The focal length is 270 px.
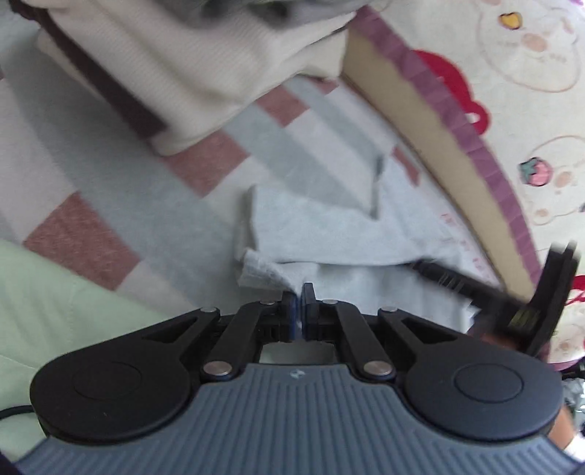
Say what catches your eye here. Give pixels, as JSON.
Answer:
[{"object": "light grey T-shirt", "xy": [351, 238]}]

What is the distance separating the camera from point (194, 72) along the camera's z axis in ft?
0.393

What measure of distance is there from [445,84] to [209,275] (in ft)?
1.534

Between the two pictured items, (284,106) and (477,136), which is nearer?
(284,106)

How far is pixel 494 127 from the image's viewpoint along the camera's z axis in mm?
375

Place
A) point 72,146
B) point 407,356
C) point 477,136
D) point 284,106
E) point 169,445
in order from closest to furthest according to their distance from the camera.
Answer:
point 169,445 → point 407,356 → point 72,146 → point 284,106 → point 477,136

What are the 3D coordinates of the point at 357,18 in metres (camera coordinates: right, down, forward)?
(0.107, -0.361, 0.361)

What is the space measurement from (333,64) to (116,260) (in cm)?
38.6

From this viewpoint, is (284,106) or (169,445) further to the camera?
(284,106)

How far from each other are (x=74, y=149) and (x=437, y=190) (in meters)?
0.549

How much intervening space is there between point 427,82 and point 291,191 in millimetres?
348

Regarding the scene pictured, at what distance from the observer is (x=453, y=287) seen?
0.209 metres

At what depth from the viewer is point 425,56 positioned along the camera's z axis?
14.11 inches

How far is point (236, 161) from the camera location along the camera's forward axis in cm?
23.3

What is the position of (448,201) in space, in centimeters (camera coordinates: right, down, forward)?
(30.8, -5.2, 48.8)

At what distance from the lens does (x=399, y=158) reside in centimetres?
42.5

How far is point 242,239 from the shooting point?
0.674 ft

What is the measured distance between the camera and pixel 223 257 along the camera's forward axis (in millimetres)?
193
